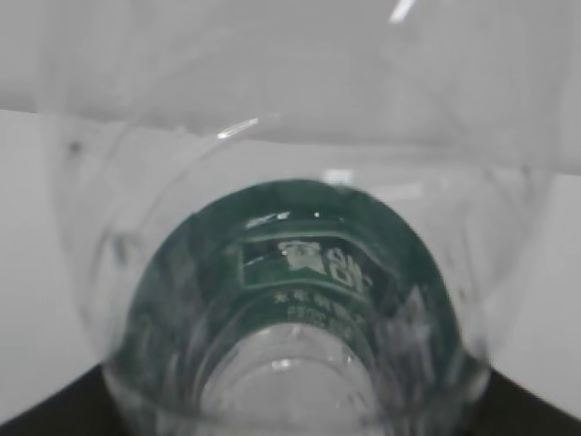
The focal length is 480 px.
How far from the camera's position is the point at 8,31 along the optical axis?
1.225 feet

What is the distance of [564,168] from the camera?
38.5cm

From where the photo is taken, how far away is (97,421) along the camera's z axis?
0.217ft

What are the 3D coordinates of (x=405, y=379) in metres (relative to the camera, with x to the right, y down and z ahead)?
(0.021, 0.030, 0.091)

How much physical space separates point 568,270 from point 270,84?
238 mm

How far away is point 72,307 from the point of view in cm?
24.8

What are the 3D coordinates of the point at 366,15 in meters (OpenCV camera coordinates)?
(0.052, -0.140, 0.328)

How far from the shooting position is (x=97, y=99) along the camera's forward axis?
38.7 cm

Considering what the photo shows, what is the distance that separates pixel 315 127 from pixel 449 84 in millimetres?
106

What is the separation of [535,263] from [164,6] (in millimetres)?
296

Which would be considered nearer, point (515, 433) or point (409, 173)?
point (515, 433)

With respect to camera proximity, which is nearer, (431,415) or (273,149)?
(431,415)

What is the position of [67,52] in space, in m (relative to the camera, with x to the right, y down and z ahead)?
(-0.171, -0.127, 0.366)

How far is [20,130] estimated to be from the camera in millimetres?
370

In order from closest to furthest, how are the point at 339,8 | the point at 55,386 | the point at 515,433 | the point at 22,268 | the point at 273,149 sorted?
the point at 515,433 < the point at 55,386 < the point at 22,268 < the point at 339,8 < the point at 273,149

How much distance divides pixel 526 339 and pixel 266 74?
248 millimetres

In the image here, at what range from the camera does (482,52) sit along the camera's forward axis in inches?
13.16

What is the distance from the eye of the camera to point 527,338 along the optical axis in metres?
0.246

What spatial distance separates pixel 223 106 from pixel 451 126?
18.3 cm

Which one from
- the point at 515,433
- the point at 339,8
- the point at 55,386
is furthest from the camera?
the point at 339,8

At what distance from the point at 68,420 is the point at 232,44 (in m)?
0.322

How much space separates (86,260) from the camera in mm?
279
